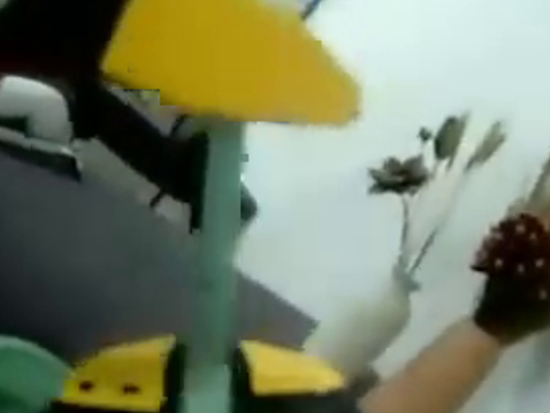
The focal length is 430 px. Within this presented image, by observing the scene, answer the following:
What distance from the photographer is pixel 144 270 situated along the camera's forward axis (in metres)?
0.336

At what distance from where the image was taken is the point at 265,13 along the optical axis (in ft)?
0.210

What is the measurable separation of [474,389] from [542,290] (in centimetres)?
10.7

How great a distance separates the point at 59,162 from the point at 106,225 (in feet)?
0.262

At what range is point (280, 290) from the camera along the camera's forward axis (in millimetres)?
931

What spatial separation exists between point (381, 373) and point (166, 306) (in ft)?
1.281

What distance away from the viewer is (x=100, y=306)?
244mm

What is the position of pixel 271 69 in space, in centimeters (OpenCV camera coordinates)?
(0.0, -2.2, 6.8)

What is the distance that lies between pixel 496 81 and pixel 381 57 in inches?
21.92

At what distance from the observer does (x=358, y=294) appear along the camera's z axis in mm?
453

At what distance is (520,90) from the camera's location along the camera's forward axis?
654 mm

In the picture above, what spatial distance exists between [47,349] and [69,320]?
0.033 metres

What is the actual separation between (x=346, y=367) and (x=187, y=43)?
433 mm

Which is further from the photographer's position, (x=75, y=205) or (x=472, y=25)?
(x=472, y=25)

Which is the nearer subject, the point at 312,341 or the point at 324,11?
the point at 312,341

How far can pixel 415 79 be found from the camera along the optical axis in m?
0.989

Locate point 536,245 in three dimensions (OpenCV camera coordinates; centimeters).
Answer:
(22.7, 4.2, 31.7)

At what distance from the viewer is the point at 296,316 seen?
551mm

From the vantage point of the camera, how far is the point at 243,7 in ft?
0.203

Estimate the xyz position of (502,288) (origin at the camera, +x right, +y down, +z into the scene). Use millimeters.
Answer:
(205, 79, 339)

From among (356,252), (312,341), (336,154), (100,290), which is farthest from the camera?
(336,154)

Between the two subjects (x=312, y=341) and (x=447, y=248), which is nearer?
(x=312, y=341)

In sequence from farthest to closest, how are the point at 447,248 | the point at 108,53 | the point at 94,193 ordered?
the point at 447,248
the point at 94,193
the point at 108,53
